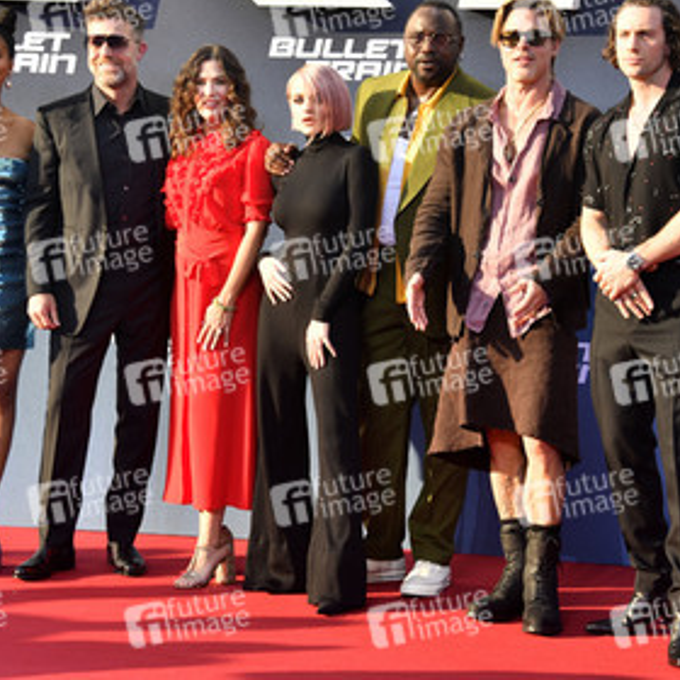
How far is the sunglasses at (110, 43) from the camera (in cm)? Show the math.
Edges: (88, 42), (128, 42)
Physical span parallel to the image plane: about 12.7 cm
Apparent span = 128 - 88 = 40 px
Focal length: about 2590 px
Distance from the camera = focal length * physical span / apparent span = 2590 * 12.7 / 40 = 822.3 cm
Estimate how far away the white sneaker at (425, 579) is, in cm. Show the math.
Edges: (402, 582), (450, 581)
Physical span parallel to the image plane: about 15.3 cm
Apparent span = sqrt((450 - 402)^2 + (582 - 581)^2) = 48 px
Distance from the camera = focal length * physical span / apparent span = 2590 * 15.3 / 48 = 825.6 cm
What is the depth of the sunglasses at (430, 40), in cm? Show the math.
Edges: (403, 39), (463, 40)
Physical span parallel to the image plane: about 19.0 cm
Apparent span = sqrt((463 - 403)^2 + (40 - 39)^2) = 60 px
Distance from the camera = focal length * physical span / apparent span = 2590 * 19.0 / 60 = 820.2 cm
